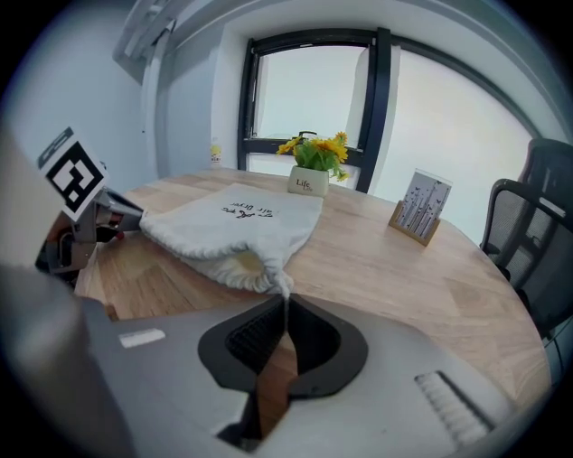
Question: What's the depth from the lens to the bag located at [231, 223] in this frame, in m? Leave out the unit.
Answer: 0.183

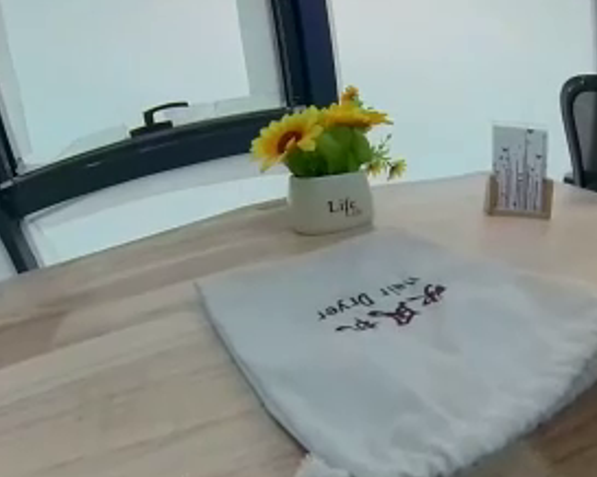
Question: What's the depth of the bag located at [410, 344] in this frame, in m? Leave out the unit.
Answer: 0.209

